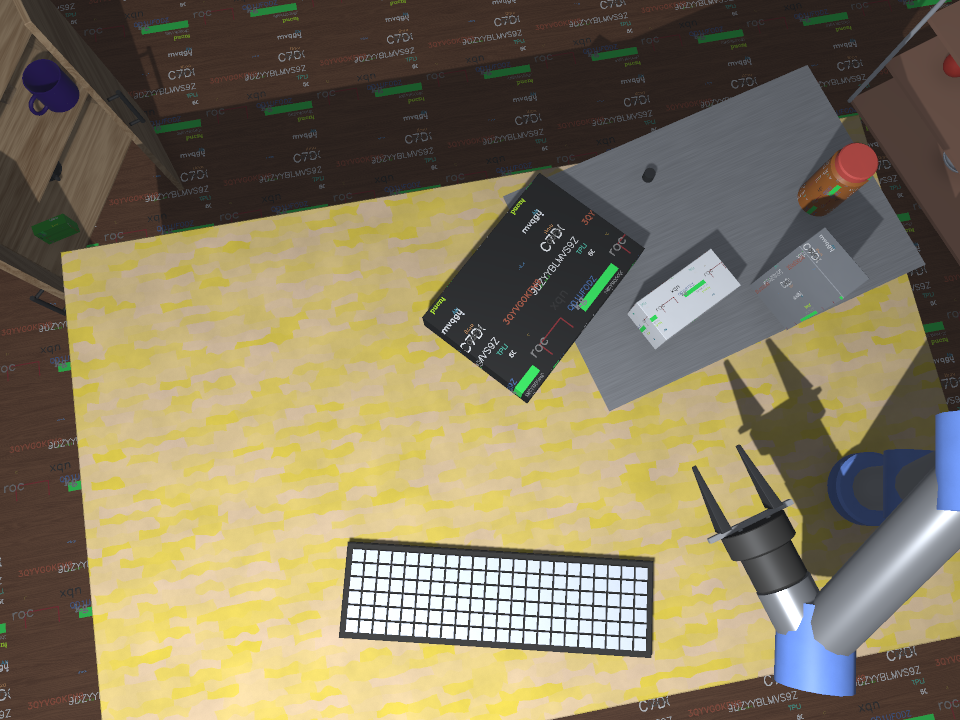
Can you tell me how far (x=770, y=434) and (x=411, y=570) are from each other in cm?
56.0

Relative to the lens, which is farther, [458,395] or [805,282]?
[458,395]

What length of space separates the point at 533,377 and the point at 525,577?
28.1 cm

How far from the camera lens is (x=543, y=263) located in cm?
110.8

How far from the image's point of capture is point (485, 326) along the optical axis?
3.575 ft

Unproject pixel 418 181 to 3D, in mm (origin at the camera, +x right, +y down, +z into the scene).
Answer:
(-173, -502, 2128)

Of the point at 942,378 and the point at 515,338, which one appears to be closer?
the point at 515,338

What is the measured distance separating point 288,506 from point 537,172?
634mm

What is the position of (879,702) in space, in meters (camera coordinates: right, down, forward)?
(0.992, 0.850, 1.879)

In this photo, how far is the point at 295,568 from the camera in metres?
1.077

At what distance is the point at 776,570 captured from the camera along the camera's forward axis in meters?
0.801

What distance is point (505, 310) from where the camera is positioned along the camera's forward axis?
1094 mm

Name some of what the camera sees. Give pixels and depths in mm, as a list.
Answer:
- box [532,287]: 1101 mm

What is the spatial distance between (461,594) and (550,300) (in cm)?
43.5

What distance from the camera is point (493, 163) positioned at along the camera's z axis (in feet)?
7.021

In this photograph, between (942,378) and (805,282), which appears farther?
(942,378)

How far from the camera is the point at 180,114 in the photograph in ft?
7.088

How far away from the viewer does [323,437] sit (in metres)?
1.112
